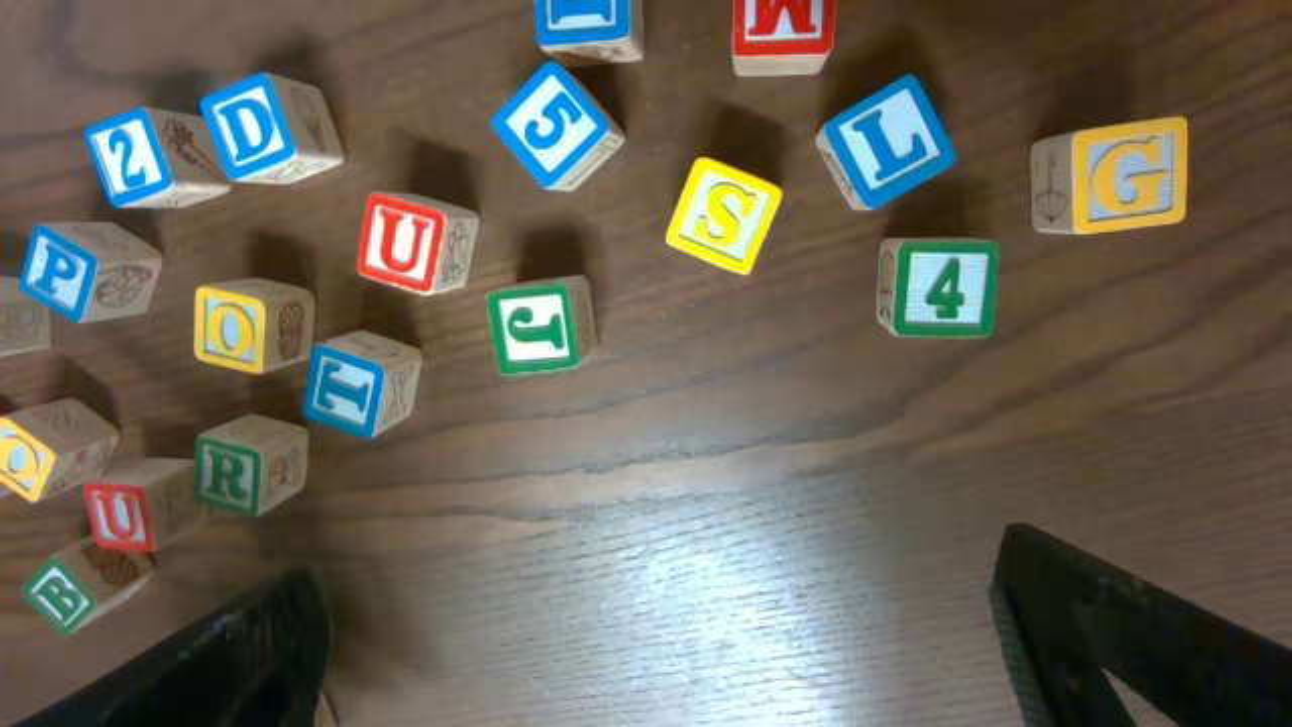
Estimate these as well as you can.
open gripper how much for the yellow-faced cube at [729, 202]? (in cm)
2.9 cm
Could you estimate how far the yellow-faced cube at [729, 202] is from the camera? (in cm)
20.9 cm
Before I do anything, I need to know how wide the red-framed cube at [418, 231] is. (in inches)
1.5 in
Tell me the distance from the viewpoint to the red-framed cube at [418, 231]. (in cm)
22.8 cm
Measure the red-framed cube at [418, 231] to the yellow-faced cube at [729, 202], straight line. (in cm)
10.7 cm
